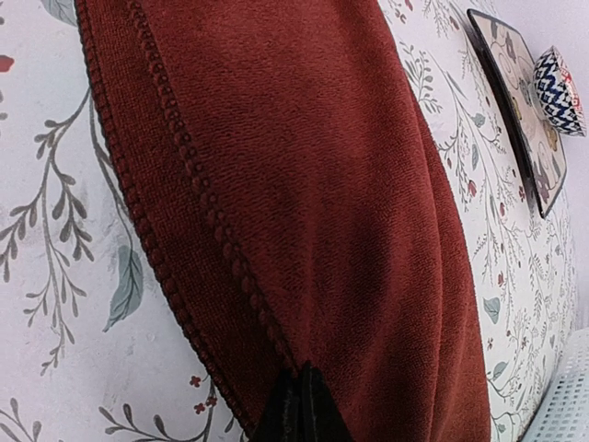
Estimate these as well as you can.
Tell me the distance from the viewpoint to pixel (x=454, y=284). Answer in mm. around 144 mm
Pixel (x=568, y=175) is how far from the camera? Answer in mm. around 358 mm
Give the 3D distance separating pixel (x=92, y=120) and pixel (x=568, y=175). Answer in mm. around 563 mm
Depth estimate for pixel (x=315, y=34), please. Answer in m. around 0.123 m
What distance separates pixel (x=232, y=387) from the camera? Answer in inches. around 3.7 in
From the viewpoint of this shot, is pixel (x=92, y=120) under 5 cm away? no
